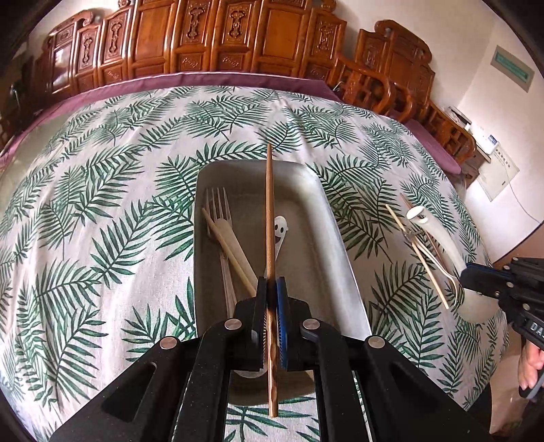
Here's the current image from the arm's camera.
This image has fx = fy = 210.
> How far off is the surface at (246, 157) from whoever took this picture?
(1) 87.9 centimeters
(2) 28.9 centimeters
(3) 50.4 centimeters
(2)
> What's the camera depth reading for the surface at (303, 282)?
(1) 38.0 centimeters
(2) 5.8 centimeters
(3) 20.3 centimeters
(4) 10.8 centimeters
(3)
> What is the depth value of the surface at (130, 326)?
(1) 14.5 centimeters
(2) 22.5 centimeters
(1)
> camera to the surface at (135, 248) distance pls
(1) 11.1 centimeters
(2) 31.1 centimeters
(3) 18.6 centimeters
(3)
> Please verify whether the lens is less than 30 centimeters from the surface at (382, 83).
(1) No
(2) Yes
(1)
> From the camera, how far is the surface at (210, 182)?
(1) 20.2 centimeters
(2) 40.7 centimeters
(1)
